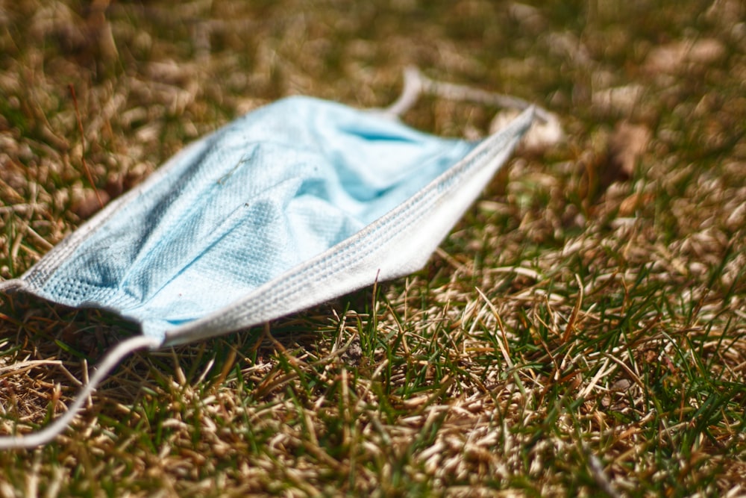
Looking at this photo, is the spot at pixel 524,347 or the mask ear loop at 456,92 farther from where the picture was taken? the mask ear loop at 456,92
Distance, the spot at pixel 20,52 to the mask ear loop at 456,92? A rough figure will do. approx. 21 centimeters
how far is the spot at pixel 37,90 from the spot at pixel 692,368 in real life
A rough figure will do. approx. 30 centimeters
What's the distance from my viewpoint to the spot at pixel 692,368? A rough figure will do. approx. 30 centimeters
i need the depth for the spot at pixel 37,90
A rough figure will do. approx. 38 centimeters
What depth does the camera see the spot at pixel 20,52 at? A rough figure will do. approx. 40 centimeters
